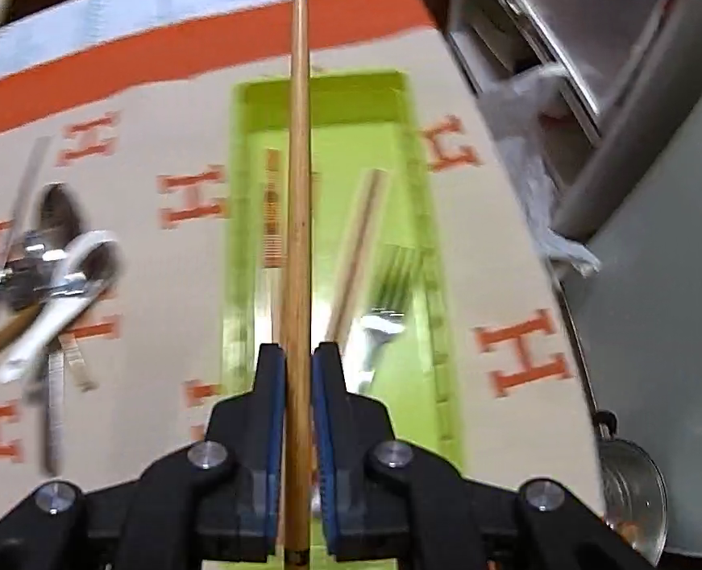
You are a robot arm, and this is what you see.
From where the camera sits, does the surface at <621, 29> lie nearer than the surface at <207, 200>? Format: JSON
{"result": false}
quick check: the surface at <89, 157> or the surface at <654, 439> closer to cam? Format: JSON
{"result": "surface at <89, 157>"}
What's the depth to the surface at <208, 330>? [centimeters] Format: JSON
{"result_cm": 29.9}
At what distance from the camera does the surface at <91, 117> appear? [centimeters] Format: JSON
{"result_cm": 36.3}
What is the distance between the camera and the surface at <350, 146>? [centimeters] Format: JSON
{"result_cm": 33.3}
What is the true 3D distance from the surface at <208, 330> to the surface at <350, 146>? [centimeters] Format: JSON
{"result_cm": 15.6}
